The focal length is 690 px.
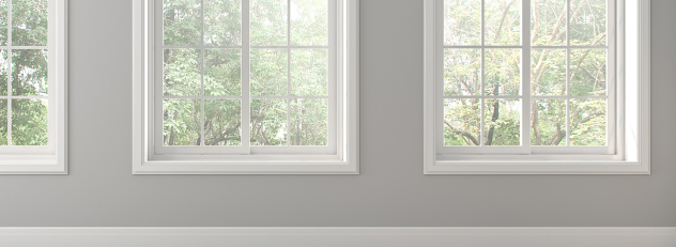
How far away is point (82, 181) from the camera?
14.8 feet

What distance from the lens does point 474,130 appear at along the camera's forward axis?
508 centimetres

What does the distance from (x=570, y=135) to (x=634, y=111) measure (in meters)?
0.43

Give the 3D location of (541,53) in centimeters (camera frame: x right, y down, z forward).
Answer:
(143, -50, 512)

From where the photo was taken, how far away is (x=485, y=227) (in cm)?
488

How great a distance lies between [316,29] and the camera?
4.89 meters

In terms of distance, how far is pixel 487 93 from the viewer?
5.08 metres

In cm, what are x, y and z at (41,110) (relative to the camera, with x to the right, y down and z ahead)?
(-210, -9, 468)

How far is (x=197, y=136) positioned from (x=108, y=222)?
0.84 metres

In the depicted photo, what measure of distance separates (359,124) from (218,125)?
3.23ft

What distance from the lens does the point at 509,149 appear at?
5.09 m

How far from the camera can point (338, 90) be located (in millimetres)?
4902

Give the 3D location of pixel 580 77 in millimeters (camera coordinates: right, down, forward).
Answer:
(1698, -333, 5170)

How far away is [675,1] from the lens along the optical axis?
5.02 m

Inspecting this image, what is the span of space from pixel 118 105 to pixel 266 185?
1.14 meters

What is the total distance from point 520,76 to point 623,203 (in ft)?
3.56

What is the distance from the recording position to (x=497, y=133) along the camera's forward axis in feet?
16.7

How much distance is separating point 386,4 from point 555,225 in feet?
6.17
